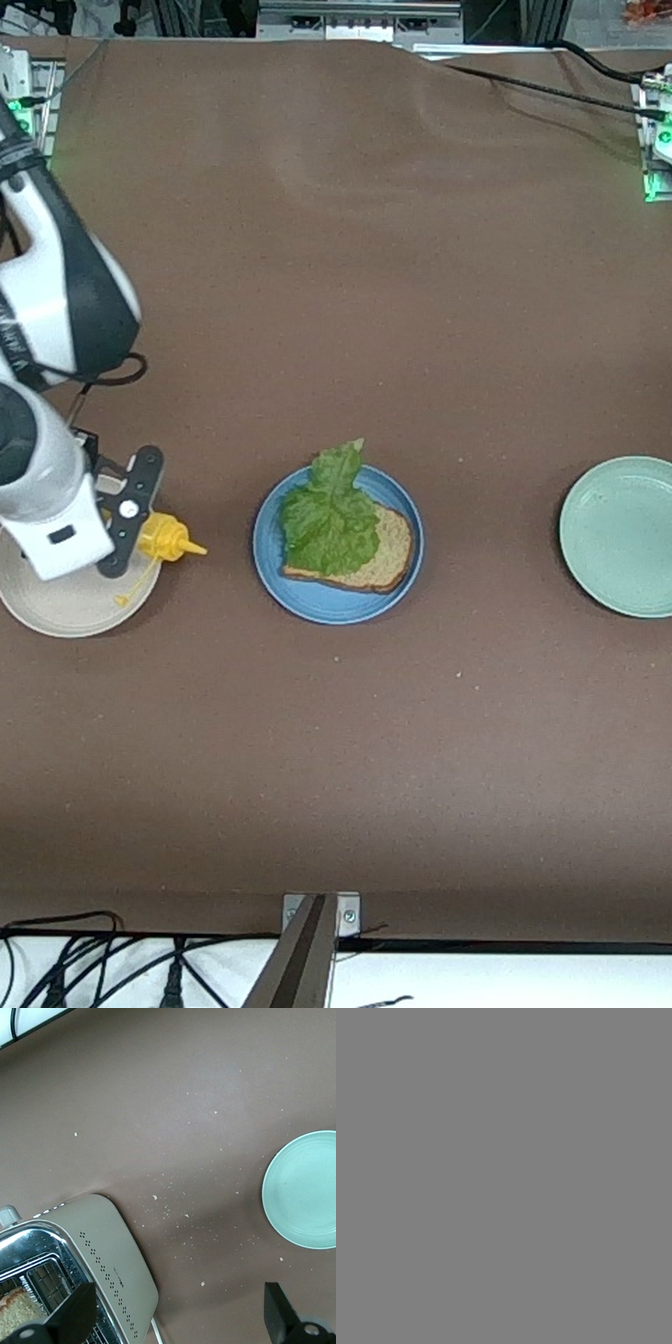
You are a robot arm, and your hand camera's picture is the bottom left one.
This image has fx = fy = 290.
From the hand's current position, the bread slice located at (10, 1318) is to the left.
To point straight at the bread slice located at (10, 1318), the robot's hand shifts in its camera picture down.
